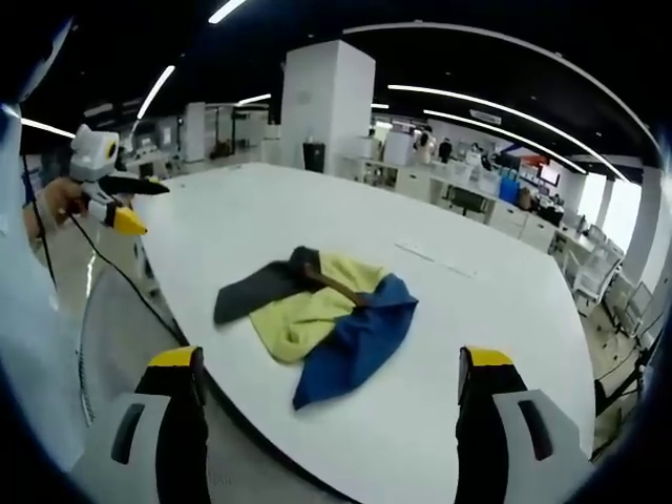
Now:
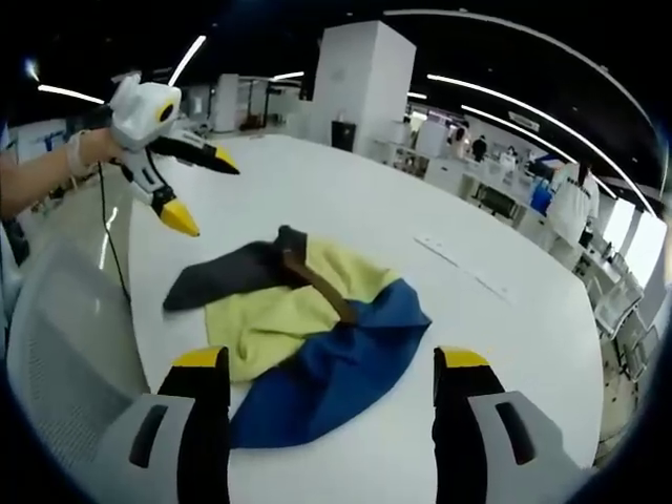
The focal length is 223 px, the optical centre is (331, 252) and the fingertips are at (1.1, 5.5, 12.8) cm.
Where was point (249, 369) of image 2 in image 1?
[303, 347]
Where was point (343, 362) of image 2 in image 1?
[365, 332]
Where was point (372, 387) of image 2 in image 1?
[387, 346]
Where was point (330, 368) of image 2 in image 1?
[357, 337]
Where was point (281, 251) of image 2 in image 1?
[303, 265]
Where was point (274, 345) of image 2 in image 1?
[317, 328]
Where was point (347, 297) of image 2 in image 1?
[356, 291]
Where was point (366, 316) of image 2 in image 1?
[372, 301]
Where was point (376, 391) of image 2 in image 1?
[390, 347]
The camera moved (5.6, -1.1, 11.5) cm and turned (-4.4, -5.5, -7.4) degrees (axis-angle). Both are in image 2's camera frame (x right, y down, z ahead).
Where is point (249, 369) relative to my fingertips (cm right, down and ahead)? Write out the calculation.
In image 1: (303, 347)
Lens distortion: too large to triangulate
Estimated depth ≈ 19.4 cm
Right of the camera ≈ -8.4 cm
Down from the camera ≈ 11.9 cm
Offset = (right, down, depth) − fingertips = (-8.4, 11.9, 19.4) − (1.1, 5.5, 12.8) = (-9.5, 6.4, 6.6) cm
If I closed now, would that point be between the fingertips? no
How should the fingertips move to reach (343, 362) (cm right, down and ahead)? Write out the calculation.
In image 1: (365, 332)
Lens distortion: too large to triangulate
Estimated depth ≈ 21.6 cm
Right of the camera ≈ 1.3 cm
Down from the camera ≈ 11.7 cm
Offset = (right, down, depth) − fingertips = (1.3, 11.7, 21.6) − (1.1, 5.5, 12.8) = (0.2, 6.2, 8.8) cm
If I closed now, would that point be between the fingertips? no
